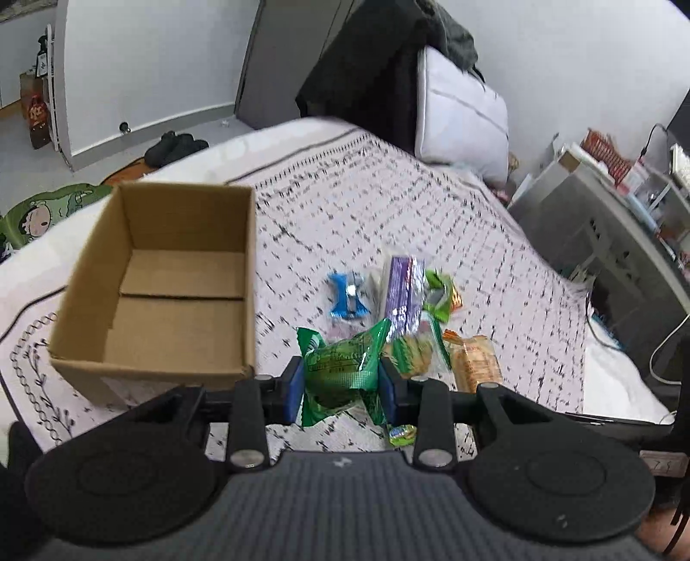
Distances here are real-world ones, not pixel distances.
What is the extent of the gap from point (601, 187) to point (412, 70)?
0.453 metres

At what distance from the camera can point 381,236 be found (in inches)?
17.40

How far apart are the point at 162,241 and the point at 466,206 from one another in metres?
0.519

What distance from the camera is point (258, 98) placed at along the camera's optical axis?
52.24 inches

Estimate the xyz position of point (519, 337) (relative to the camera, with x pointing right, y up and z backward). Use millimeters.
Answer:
(253, -70, -403)

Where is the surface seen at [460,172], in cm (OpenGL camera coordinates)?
(24.8, 24.2, -61.0)

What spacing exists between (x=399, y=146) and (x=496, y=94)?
15.90 inches

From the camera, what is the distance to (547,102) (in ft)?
2.277

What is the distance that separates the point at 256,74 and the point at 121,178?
0.807 metres

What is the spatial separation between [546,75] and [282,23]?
1.082 m

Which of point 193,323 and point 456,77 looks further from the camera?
point 456,77

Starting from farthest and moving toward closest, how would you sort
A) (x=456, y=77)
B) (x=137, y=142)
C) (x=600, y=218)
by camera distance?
1. (x=137, y=142)
2. (x=600, y=218)
3. (x=456, y=77)

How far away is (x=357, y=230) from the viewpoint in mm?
436

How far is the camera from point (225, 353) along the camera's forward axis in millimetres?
277

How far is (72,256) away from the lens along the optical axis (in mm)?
277

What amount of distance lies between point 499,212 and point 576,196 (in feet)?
1.472

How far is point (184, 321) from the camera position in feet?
0.929

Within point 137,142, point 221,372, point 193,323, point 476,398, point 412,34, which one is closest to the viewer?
point 476,398

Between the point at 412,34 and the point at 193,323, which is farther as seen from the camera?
the point at 412,34

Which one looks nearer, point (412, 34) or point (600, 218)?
point (412, 34)

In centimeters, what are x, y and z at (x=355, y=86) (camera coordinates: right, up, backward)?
(2.7, 41.7, -57.1)

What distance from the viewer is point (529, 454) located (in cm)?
5.4

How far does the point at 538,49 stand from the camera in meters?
0.619
